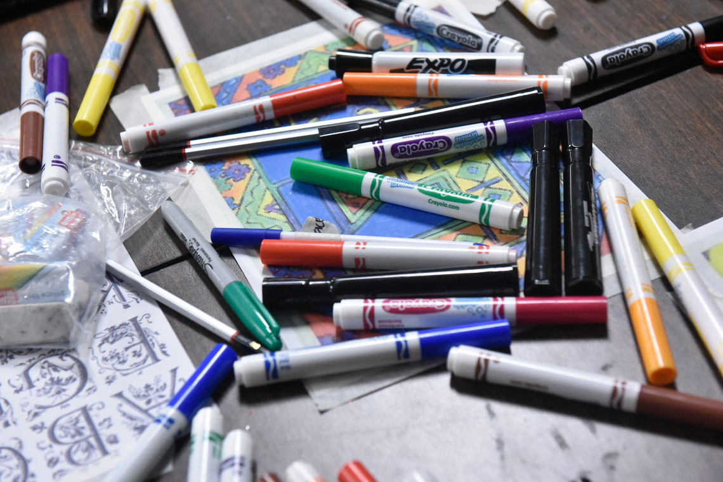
camera depth of the blue marker seen at (x=368, y=352) ... 407 mm.
real distance the red marker seen at (x=381, y=254) to the blue marker seen at (x=368, y=352) ... 55 mm.
pixel (x=418, y=293) range from camera ... 426 mm.
pixel (x=229, y=64) camera distance ... 554 mm.
